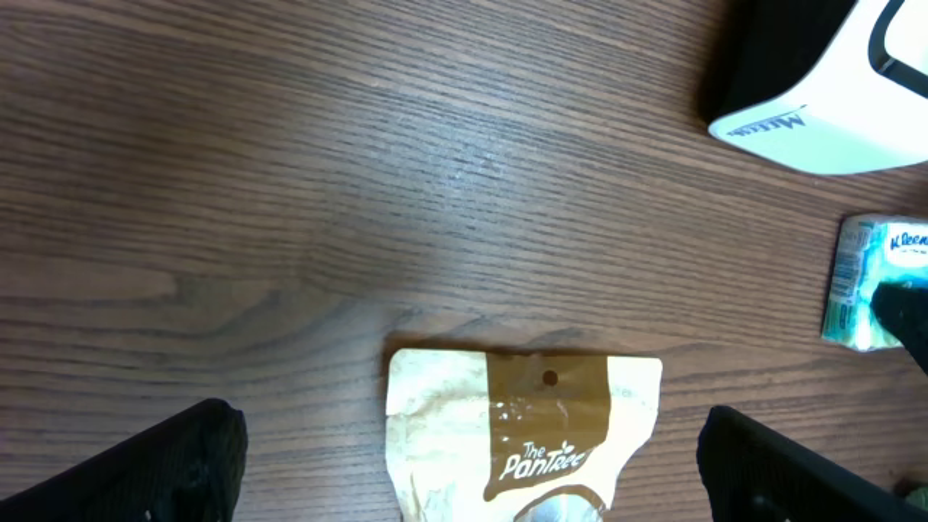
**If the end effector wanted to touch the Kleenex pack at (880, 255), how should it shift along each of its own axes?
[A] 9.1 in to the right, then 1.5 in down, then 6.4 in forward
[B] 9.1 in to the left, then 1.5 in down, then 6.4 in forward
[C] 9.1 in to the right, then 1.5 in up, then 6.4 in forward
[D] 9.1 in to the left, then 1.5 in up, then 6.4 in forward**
[A]

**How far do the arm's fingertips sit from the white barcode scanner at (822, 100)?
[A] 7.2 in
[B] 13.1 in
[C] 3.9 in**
[A]

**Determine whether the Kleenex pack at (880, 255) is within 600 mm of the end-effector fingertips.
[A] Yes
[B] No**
[A]

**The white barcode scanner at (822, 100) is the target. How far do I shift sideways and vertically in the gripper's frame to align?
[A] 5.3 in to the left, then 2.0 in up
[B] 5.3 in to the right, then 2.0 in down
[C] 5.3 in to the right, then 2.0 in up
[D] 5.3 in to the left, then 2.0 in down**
[C]

